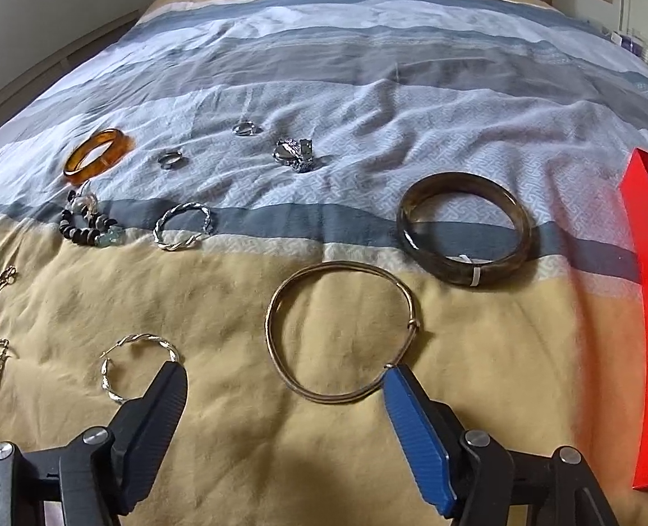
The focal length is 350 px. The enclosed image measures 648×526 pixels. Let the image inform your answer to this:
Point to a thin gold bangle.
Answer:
(270, 325)

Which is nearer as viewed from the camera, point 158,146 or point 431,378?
point 431,378

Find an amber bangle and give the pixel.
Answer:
[98, 164]

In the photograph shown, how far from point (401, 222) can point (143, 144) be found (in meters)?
0.240

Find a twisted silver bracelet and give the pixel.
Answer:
(165, 238)

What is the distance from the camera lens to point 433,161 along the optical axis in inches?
8.46

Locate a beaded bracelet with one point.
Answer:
[90, 230]

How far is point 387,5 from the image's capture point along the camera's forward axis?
601 millimetres

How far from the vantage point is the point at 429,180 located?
193 millimetres

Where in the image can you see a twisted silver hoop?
(109,378)

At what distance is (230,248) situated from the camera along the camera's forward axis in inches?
7.24

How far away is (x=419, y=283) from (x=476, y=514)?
117 millimetres

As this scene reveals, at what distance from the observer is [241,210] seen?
0.203m

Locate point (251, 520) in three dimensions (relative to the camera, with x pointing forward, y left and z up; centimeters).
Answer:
(9.6, 2.3, -9.1)

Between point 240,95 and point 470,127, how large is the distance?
21.4 cm

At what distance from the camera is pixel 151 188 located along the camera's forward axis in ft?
0.735

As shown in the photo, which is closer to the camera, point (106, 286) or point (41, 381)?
point (41, 381)

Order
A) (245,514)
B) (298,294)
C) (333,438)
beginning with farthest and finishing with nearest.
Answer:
1. (298,294)
2. (333,438)
3. (245,514)

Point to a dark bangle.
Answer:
[408, 227]

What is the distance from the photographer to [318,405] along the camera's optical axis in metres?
0.128

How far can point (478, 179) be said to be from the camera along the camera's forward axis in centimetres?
18.9

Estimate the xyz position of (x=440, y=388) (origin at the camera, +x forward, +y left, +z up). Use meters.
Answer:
(0.125, -0.047, -0.049)
